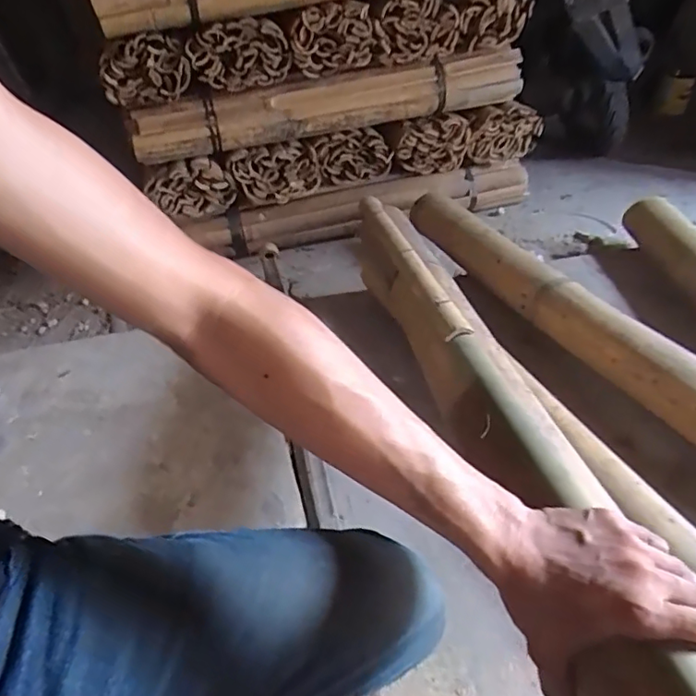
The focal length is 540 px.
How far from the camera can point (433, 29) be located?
1231 millimetres

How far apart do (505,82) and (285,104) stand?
0.573 m

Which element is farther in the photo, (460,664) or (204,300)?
(460,664)

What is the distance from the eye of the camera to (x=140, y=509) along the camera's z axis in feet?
2.676

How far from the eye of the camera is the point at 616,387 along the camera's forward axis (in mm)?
924

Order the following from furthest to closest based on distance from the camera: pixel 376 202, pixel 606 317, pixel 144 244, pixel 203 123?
pixel 203 123 → pixel 376 202 → pixel 606 317 → pixel 144 244

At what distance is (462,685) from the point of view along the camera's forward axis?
2.071 ft

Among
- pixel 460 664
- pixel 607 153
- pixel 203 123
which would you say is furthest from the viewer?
pixel 607 153

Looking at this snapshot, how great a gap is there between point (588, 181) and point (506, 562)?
147.7cm

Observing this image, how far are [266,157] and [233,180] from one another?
0.102 m

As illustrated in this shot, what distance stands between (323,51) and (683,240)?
91.0 cm

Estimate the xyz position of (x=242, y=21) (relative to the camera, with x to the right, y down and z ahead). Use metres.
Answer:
(-0.236, -0.726, 1.137)

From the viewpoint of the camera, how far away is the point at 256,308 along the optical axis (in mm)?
348

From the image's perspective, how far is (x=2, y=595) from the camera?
0.390m

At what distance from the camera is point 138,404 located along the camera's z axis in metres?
0.968

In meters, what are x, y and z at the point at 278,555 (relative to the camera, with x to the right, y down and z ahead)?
(-0.066, 0.191, 0.513)

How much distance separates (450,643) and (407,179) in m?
1.069

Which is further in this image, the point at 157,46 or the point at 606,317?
the point at 157,46

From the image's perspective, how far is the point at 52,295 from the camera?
1.402 metres

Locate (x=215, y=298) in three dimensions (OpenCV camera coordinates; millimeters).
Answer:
(-84, -31, 334)

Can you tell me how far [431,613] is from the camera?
0.581 metres

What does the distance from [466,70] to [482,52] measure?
0.084m

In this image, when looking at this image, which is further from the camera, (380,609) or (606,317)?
(606,317)
